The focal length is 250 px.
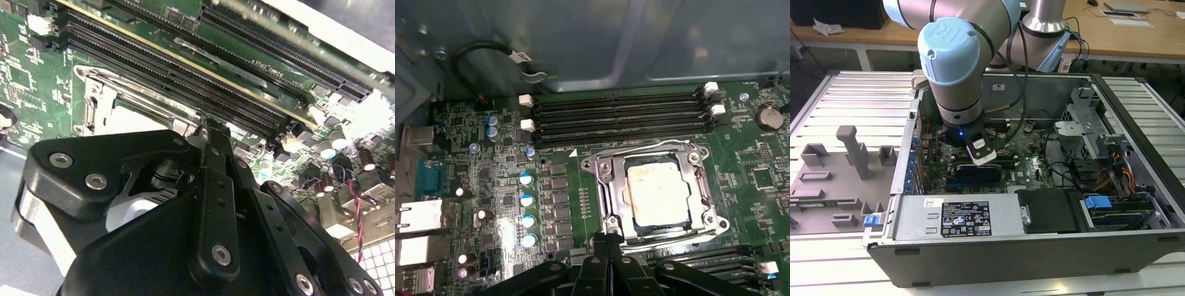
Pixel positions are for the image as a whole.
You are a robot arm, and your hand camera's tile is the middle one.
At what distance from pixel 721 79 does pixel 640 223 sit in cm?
14.8

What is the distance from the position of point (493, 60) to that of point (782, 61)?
0.227 metres

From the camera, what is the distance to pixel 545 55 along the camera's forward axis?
16.5cm

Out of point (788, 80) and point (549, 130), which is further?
point (788, 80)

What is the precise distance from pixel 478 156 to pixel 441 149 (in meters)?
0.024

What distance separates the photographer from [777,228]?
183 millimetres

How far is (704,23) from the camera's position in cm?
15.1

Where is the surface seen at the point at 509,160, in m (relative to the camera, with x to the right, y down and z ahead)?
(-0.060, 0.007, 0.181)

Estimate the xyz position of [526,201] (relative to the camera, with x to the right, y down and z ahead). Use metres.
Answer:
(-0.044, 0.034, 0.165)

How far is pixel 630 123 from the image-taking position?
0.195 metres

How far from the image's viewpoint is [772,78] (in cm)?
22.0

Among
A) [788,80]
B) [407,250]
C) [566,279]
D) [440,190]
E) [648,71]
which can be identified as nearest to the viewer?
[566,279]

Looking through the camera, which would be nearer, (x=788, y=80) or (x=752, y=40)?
(x=752, y=40)

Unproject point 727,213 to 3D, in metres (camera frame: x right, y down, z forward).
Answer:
(0.103, 0.047, 0.183)

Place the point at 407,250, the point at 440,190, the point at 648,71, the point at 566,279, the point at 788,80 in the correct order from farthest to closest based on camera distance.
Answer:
the point at 788,80
the point at 648,71
the point at 440,190
the point at 407,250
the point at 566,279

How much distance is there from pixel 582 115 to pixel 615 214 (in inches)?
3.13

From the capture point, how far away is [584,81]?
0.657 ft

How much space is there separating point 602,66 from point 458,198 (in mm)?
141

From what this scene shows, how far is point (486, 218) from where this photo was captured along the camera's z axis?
163mm

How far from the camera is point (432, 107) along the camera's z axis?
0.619 feet

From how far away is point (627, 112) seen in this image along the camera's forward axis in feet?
0.645

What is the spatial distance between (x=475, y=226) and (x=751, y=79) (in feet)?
0.847
